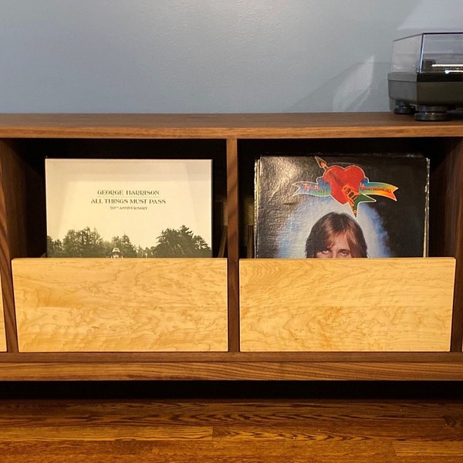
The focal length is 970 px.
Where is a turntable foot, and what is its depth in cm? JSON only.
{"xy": [432, 113], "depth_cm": 179.0}
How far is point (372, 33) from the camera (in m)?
2.048
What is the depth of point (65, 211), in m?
1.846
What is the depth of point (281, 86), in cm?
208.1
